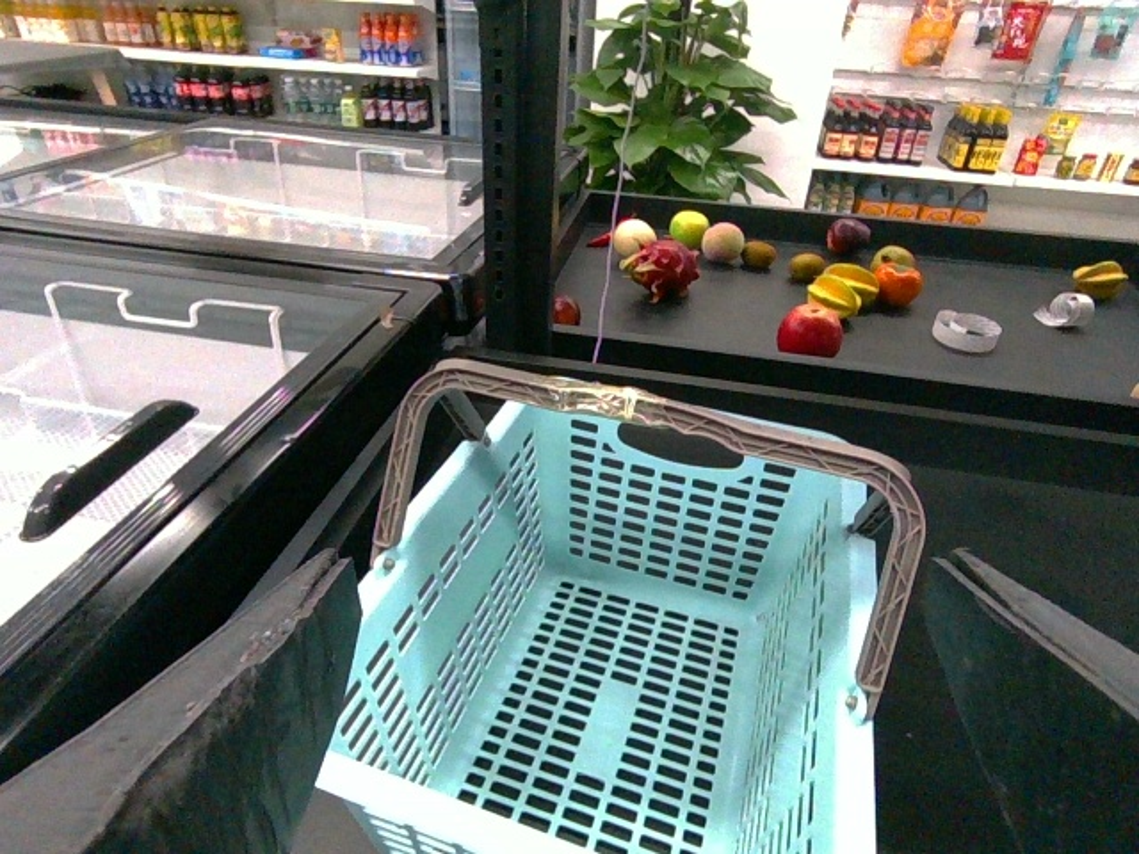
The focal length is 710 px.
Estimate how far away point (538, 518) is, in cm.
67.6
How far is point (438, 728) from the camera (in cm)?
51.1
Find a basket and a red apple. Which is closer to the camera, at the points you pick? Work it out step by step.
Basket: pixel (607, 662), depth ≈ 60.5 cm
Red apple: pixel (812, 328), depth ≈ 110.0 cm
Comparison: 60.5 < 110.0
Answer: basket
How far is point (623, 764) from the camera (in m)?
0.529
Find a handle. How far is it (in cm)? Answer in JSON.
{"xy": [456, 378], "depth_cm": 42.2}
